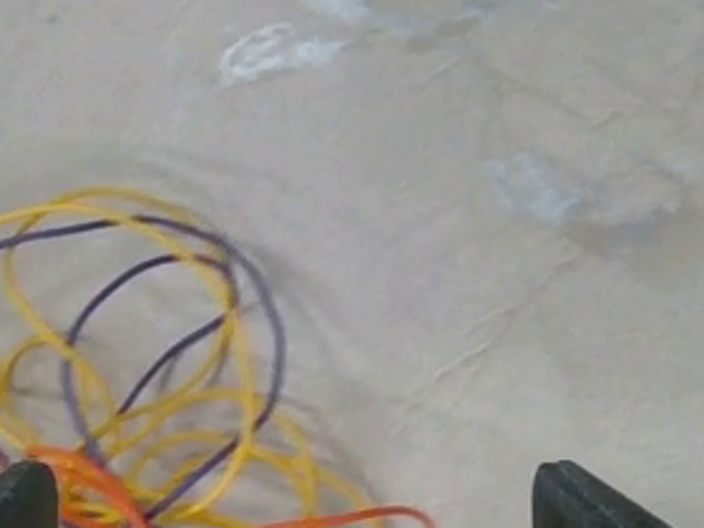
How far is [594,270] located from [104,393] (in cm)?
13.2

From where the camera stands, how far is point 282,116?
0.287 m

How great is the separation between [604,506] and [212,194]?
0.187 metres

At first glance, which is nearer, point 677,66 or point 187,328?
point 677,66

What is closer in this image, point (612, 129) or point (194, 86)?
point (612, 129)

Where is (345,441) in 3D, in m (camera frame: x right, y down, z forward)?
(-0.002, 0.045, 0.275)

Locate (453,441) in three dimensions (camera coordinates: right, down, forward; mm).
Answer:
(25, 44, 269)

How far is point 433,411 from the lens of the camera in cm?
27.1

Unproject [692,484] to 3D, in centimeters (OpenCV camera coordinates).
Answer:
(8.0, 5.2, 25.6)

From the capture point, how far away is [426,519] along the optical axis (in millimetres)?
246

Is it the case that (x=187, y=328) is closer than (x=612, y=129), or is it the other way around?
(x=612, y=129)

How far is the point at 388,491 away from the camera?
0.272 meters

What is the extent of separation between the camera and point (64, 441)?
29.3cm

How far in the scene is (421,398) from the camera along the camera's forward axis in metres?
0.272

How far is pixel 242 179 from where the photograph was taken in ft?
0.944

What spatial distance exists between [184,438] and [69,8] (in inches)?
4.79

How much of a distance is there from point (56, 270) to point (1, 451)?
0.173ft

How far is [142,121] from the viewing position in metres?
0.296

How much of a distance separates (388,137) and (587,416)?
85mm

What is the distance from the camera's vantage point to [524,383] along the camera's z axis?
0.875 feet

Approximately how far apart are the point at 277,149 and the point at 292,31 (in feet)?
0.100
